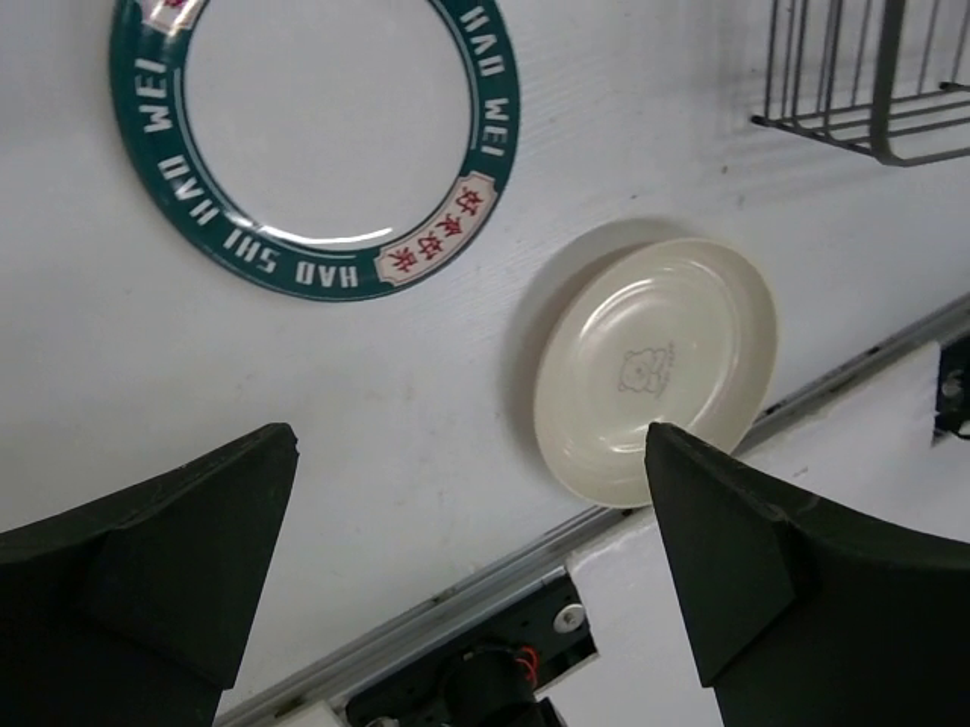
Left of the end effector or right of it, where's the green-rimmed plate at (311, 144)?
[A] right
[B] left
[B] left
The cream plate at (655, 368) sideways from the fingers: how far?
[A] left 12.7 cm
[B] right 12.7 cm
[B] right 12.7 cm
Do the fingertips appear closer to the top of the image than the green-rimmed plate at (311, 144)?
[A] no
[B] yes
[A] no
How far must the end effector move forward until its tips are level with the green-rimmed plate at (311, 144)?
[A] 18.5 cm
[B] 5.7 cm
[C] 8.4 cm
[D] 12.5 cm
[A] 18.5 cm
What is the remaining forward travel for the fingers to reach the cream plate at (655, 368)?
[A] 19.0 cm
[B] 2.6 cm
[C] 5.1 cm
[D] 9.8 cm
[A] 19.0 cm
